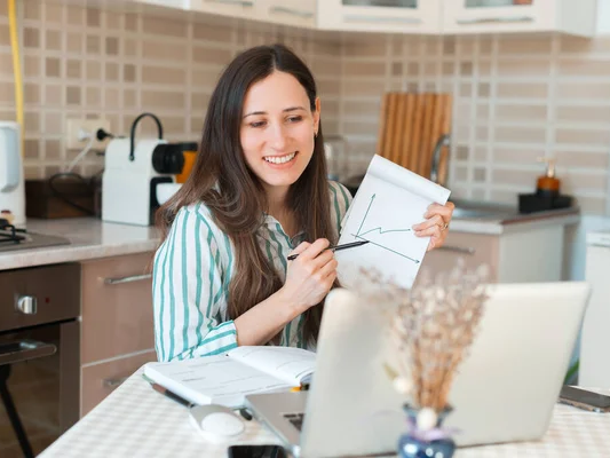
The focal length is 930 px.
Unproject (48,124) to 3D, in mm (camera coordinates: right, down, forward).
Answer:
(-786, -321, 2834)

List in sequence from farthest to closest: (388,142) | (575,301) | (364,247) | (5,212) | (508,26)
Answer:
(388,142), (508,26), (5,212), (364,247), (575,301)

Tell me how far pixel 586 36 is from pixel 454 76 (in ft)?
1.74

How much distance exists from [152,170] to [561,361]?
1.79 meters

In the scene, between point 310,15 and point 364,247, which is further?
point 310,15

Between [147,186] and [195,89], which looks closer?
[147,186]

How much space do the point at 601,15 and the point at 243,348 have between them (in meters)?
2.28

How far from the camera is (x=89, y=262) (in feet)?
7.60

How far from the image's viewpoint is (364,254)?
5.64 ft

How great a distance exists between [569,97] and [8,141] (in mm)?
1944

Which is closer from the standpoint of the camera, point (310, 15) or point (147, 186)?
point (147, 186)

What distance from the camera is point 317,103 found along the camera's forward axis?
190cm

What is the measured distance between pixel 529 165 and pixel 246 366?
2274 millimetres

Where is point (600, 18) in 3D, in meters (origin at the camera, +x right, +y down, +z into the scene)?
(1.03, -0.73, 3.23)

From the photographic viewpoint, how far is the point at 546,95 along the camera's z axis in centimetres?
337

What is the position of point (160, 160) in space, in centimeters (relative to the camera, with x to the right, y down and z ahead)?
(-42, -20, 271)

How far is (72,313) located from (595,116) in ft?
6.47

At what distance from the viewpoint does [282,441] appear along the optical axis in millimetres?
1122

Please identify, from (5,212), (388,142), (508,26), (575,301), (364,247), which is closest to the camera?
(575,301)

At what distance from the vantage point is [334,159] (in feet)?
12.5

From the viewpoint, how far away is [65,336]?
230cm

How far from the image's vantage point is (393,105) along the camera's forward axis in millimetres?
3667

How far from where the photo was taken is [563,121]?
132 inches
